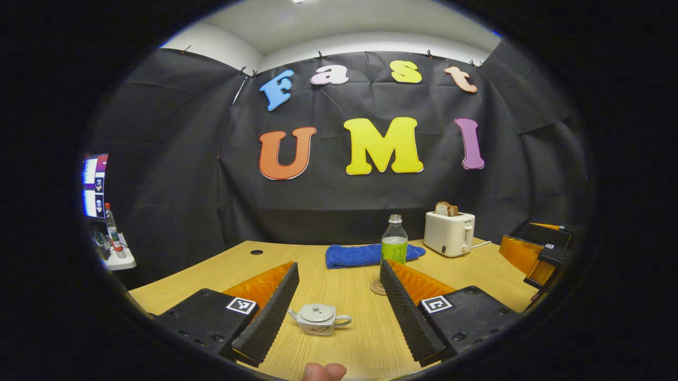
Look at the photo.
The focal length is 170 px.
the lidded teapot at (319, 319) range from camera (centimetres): 17.0
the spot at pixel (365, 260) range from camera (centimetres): 49.4
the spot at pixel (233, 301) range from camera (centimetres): 6.1
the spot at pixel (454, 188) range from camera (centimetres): 62.1
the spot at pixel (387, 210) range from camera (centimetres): 67.8
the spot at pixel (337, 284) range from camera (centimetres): 37.8
